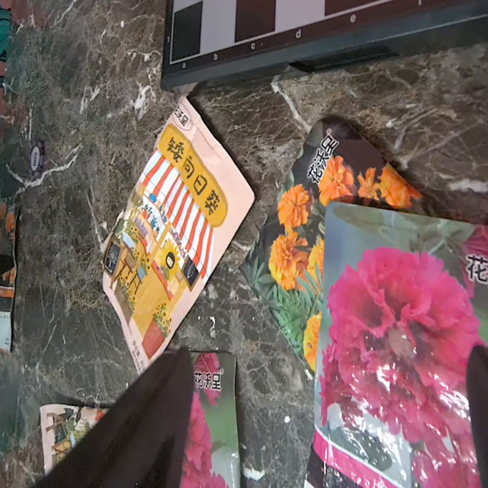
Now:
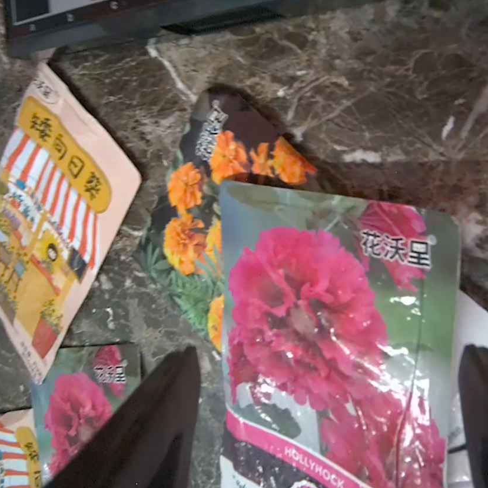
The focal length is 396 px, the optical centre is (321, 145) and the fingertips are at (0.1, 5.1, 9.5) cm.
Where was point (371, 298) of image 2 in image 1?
[475, 326]
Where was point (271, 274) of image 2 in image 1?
[372, 293]
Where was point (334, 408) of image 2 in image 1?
[430, 441]
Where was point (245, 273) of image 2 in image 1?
[345, 290]
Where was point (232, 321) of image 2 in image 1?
[328, 339]
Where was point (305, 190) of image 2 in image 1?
[410, 213]
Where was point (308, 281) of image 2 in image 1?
[409, 303]
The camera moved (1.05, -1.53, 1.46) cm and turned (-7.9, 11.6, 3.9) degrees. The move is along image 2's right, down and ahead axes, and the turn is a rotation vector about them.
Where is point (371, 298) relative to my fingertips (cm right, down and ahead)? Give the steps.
Match in image 1: (475, 326)
Lens distortion: small
Without the rotation = (475, 326) rotated by (7.9, -11.6, -3.9) degrees = (392, 249)
Parallax in y = 249 − 298 = -49 px
Pixels from centre = 249 − 145 = 104 px
Depth = (focal length × move down − pixels from centre × move ahead) / parallax = (396 × (-1.53) − 104 × 1.46) / (-49) = (-605.88 − 151.84) / (-49) = -757.72 / (-49) = 15.5 cm
Right of the camera ≈ 1.9 cm
Down from the camera ≈ 5.6 cm
From the fingertips = (right, down, depth) − fingertips = (1.9, 5.6, 15.5) − (0.1, 5.1, 9.5) = (1.8, 0.5, 6.0) cm
Would the fingertips close on that exact spot? no
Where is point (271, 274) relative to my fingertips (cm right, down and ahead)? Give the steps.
Match in image 1: (372, 293)
Lens distortion: small
Without the rotation = (372, 293) rotated by (7.9, -11.6, -3.9) degrees = (299, 232)
Parallax in y = 232 − 274 = -42 px
Pixels from centre = 232 − 145 = 87 px
Depth = (focal length × move down − pixels from centre × move ahead) / parallax = (396 × (-1.53) − 87 × 1.46) / (-42) = (-605.88 − 127.02) / (-42) = -732.9 / (-42) = 17.4 cm
Right of the camera ≈ -2.2 cm
Down from the camera ≈ 5.3 cm
From the fingertips = (right, down, depth) − fingertips = (-2.2, 5.3, 17.4) − (0.1, 5.1, 9.5) = (-2.3, 0.2, 7.9) cm
Would the fingertips close on that exact spot? no
